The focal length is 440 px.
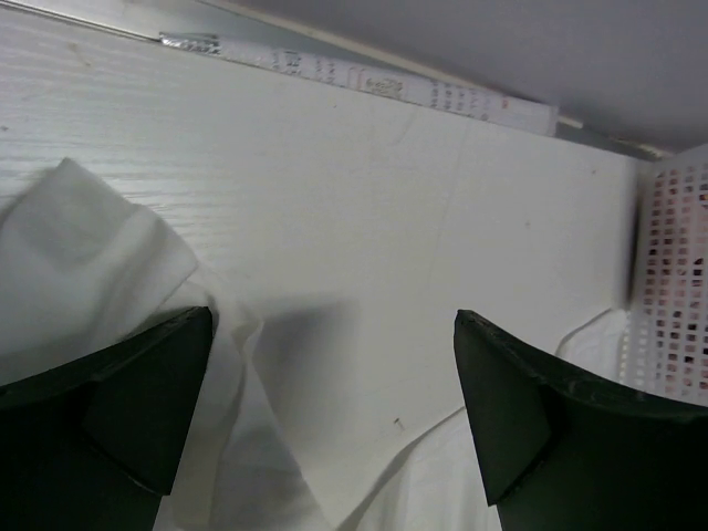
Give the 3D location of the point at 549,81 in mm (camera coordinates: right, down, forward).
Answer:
(133, -123, 281)

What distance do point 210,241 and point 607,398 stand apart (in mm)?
130

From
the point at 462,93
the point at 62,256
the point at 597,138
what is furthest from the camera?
the point at 597,138

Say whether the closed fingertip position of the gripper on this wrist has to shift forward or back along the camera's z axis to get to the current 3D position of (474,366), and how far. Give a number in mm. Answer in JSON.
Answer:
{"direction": "back", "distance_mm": 24}

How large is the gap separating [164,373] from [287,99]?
0.386ft

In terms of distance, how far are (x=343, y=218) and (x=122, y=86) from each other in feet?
0.328

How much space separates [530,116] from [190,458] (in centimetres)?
31.2

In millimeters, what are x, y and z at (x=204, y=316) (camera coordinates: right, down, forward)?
(-47, 16, 145)

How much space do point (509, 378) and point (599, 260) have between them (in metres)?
0.368

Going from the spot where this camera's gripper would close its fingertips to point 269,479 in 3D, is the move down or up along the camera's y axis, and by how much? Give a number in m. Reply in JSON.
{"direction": "down", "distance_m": 0.068}

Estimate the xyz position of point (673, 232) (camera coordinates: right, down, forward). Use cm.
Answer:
(32.9, -3.7, 43.2)

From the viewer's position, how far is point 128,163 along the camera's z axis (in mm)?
139

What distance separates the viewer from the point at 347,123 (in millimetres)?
197

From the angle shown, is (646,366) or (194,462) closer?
(194,462)

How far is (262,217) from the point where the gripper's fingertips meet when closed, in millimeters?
51

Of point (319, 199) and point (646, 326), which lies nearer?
point (319, 199)

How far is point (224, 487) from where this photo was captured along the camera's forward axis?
0.162 metres

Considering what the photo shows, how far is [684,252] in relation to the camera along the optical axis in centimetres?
42.0

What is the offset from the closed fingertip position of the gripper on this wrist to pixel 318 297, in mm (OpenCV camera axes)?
(-7, -5, 41)

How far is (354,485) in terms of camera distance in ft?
0.691

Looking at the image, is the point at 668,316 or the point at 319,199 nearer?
the point at 319,199

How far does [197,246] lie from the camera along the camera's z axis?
0.508 ft

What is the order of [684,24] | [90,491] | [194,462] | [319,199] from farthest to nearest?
1. [684,24]
2. [319,199]
3. [194,462]
4. [90,491]

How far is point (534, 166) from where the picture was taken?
314mm

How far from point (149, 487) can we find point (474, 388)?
9.0 cm

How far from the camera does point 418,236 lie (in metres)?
0.233

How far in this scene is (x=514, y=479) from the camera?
95 mm
